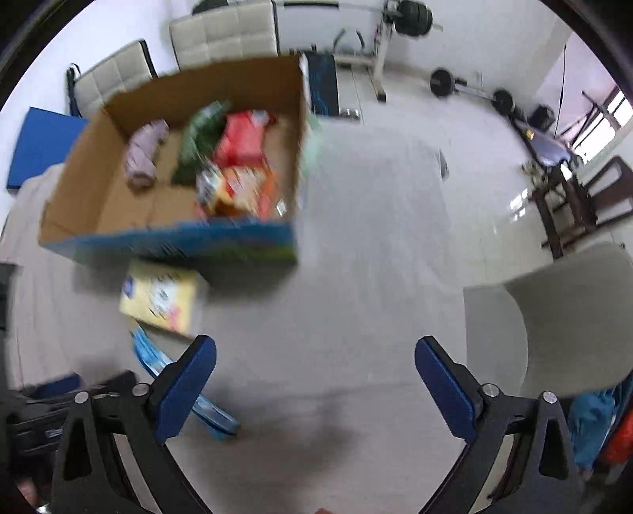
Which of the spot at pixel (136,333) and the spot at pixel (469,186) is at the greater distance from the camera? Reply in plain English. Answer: My answer is the spot at pixel (469,186).
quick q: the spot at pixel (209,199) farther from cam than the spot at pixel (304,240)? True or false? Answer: False.
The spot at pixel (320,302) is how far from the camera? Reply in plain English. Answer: The spot at pixel (320,302) sits about 259 mm away.
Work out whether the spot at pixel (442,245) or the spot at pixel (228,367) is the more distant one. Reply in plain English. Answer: I think the spot at pixel (442,245).
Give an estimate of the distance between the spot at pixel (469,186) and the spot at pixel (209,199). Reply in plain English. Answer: That's roughly 1522 mm.
